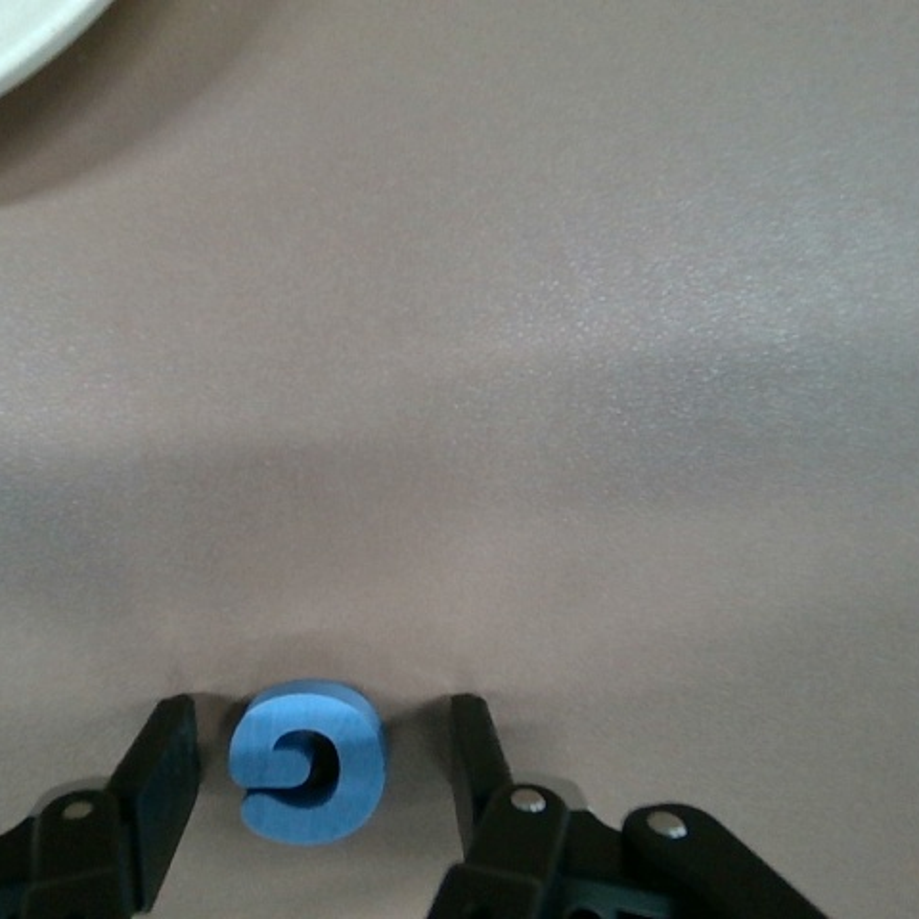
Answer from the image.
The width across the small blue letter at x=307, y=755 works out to 1.2 inches.
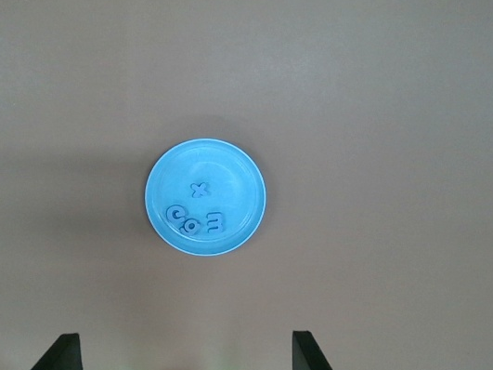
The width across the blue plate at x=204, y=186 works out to 7.7 inches.
